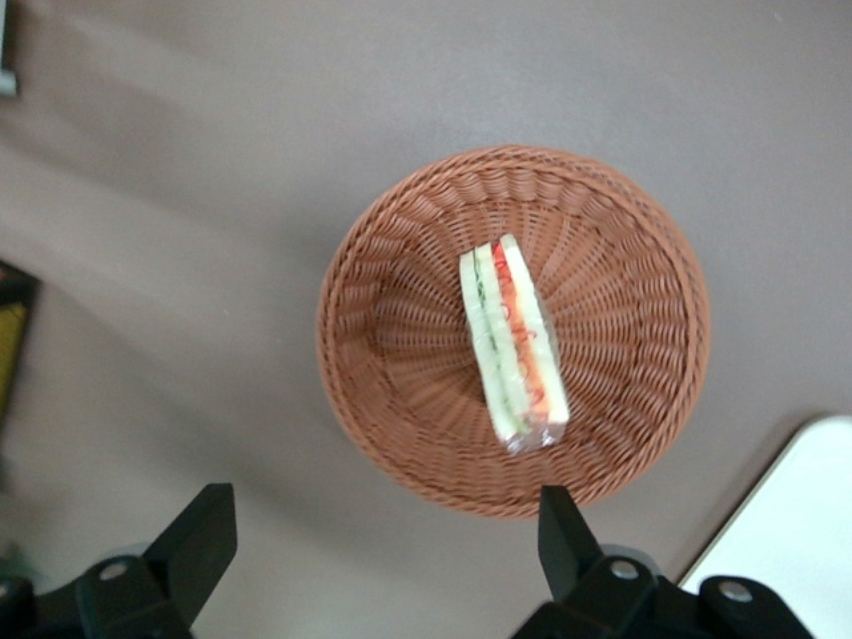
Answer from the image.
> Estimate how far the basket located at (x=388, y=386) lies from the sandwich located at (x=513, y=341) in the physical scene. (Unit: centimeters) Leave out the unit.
15
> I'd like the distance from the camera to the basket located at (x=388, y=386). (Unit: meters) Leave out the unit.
0.46
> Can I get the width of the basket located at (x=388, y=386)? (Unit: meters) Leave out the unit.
0.29
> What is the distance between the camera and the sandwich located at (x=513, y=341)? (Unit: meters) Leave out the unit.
0.35
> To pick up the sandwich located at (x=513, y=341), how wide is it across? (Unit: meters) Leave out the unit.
0.06
